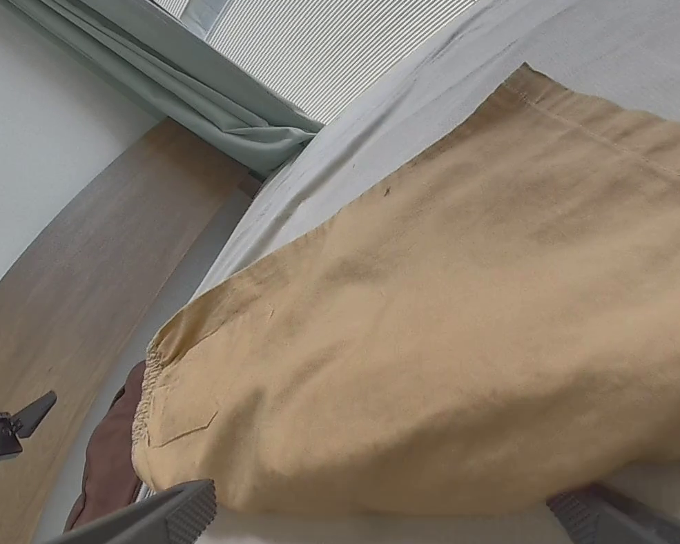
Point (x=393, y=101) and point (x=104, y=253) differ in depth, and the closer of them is point (x=393, y=101).
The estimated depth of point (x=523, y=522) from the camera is 3 inches.
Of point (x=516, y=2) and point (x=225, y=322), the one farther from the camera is point (x=516, y=2).
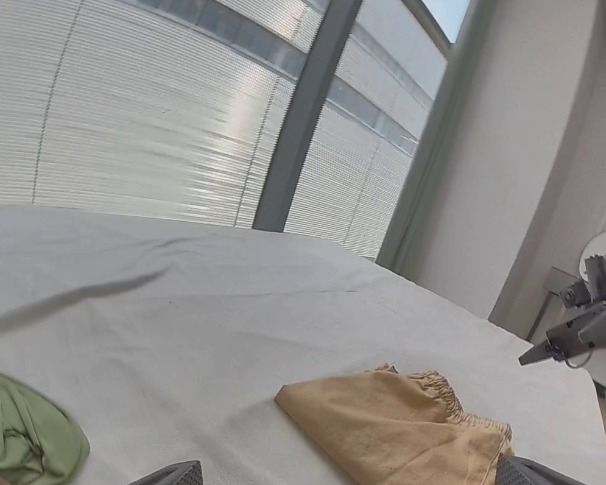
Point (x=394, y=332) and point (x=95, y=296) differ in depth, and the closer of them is point (x=95, y=296).
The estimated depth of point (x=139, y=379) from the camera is 12 inches.
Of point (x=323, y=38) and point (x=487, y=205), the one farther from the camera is point (x=487, y=205).
